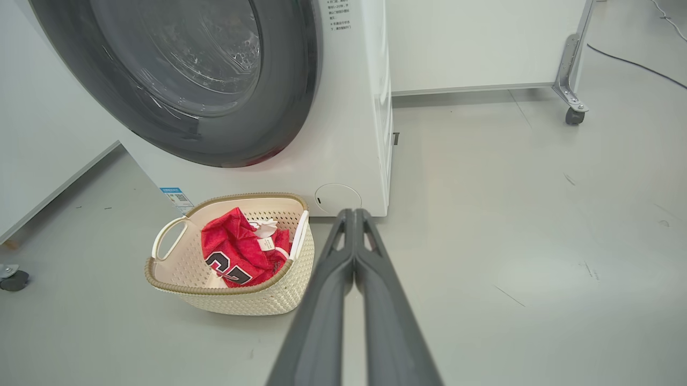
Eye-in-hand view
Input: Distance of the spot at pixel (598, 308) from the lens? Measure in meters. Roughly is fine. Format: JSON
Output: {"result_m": 0.43}
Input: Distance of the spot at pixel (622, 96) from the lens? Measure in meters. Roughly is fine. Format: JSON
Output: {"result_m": 0.88}
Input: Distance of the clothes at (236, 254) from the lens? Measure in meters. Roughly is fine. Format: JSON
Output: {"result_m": 0.48}
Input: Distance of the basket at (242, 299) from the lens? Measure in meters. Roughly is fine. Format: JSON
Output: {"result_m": 0.45}
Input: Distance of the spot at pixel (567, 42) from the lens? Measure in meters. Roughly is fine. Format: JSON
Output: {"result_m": 0.77}
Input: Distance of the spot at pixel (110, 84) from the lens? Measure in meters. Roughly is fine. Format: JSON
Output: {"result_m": 0.45}
